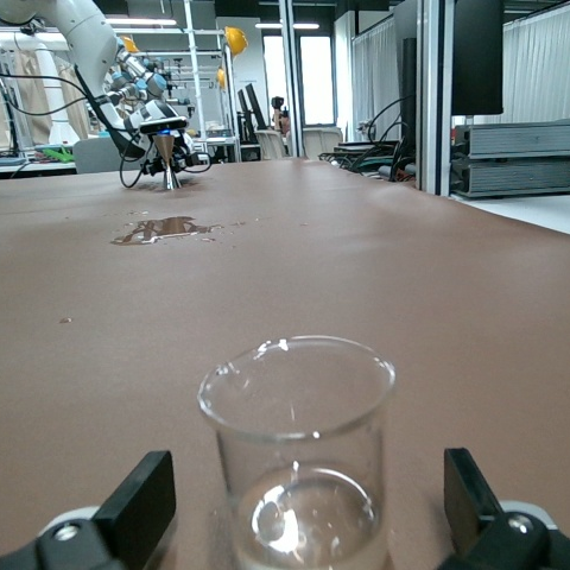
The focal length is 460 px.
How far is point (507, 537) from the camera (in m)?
0.099
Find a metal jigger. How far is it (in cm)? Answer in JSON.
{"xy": [163, 141], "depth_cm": 96.9}
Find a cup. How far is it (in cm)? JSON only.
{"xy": [295, 409], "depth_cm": 20.9}
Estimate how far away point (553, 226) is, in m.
0.575
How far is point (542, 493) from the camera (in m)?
0.156
